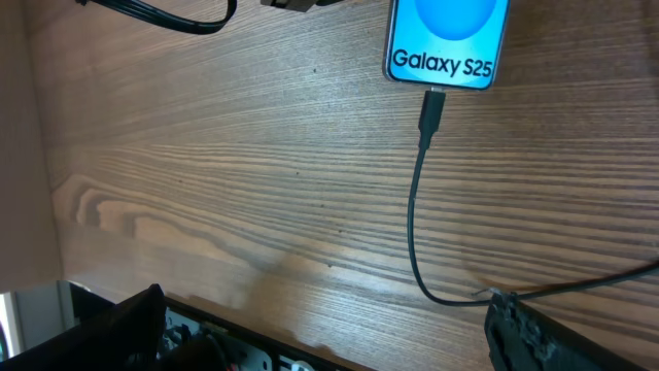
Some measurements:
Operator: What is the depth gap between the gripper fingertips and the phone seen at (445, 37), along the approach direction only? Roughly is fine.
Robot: about 0.12 meters
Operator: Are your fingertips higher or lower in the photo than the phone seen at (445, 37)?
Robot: lower
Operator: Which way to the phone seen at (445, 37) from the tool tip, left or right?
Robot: right
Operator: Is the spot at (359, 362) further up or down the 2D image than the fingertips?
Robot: down
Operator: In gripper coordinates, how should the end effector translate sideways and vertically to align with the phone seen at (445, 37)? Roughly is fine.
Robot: right by 0.06 meters, up by 0.07 meters
